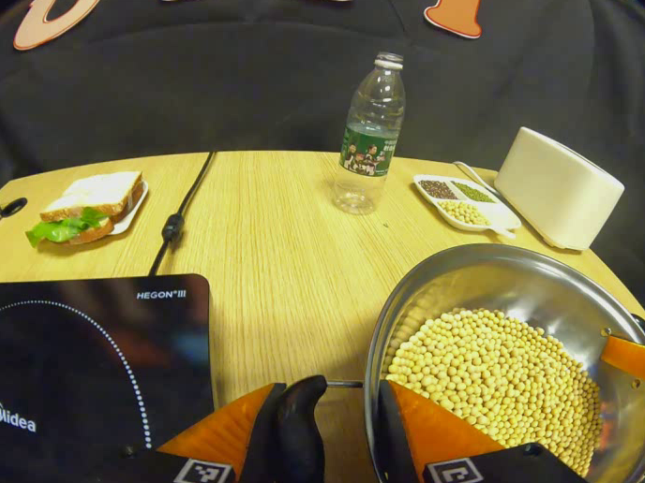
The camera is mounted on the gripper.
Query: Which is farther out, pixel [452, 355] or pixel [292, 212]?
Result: pixel [292, 212]
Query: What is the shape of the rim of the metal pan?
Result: The rim of the metal pan is round.
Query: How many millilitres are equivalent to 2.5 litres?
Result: An amount of 2.5 litres is equivalent to 2,500 millilitres.
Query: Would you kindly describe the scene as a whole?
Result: A light wooden table stands before a dark backdrop and holds various kitchen items and food. A black cooktop and a sandwich are on the left, while a plastic bottle stands towards the back. On the right are a metal pan of yellow beans, a divided dish and a white appliance, with gripper parts visible in the foreground.
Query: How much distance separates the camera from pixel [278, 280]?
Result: roughly 26.6 cm
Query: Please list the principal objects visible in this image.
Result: Sandwich, induction cooker, bottle, divided dish, white appliance, metal pan, gripper.
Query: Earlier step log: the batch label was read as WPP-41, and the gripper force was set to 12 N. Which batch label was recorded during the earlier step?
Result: The recorded batch label was WPP-41.
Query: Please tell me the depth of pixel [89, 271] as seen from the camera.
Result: roughly 23.5 cm
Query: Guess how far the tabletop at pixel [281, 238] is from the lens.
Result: roughly 32.0 cm
